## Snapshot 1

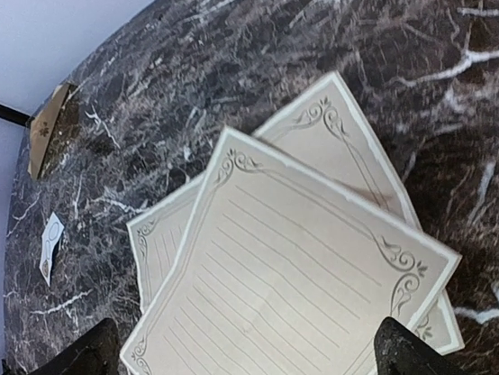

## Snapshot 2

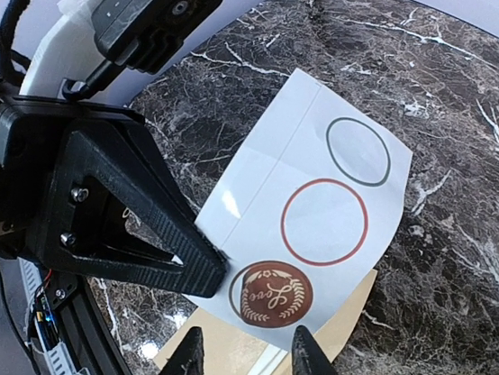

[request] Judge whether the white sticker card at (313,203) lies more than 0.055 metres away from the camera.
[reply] yes
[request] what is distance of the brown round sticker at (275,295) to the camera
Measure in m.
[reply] 0.111 metres
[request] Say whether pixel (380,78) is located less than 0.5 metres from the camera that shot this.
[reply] yes
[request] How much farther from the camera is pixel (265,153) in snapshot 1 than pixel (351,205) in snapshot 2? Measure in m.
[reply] 0.106 metres
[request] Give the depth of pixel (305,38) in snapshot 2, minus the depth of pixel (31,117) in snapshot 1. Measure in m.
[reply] -0.268 metres
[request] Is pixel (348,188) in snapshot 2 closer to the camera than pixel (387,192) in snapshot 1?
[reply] yes
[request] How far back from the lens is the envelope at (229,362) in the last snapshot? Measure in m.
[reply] 0.265 metres
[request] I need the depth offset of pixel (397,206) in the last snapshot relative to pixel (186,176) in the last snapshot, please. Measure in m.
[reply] -0.283 metres
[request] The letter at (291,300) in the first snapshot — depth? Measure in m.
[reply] 0.197 metres
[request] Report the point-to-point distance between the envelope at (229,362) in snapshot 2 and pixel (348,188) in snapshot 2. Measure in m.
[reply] 0.237 metres
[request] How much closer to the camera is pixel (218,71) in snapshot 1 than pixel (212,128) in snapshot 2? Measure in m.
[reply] 0.118 metres
